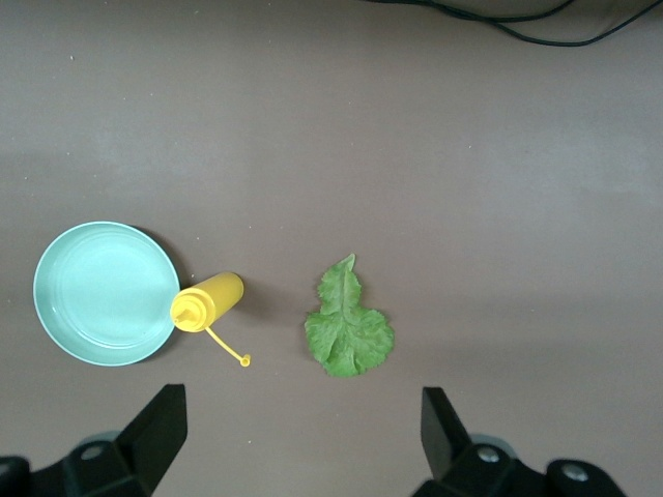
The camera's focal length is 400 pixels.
Input: Quick one: depth of pixel <444, 61>? I need it in mm. Format: JSON
Output: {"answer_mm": 527}
Input: Quick one: depth of pixel <25, 357>? I need it in mm. Format: JSON
Output: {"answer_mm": 571}
Input: Quick one: depth of pixel <367, 400>? I need it in mm. Format: JSON
Output: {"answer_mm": 574}
Input: Quick one: depth of pixel <515, 469>? I need it in mm. Format: JSON
Output: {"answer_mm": 100}
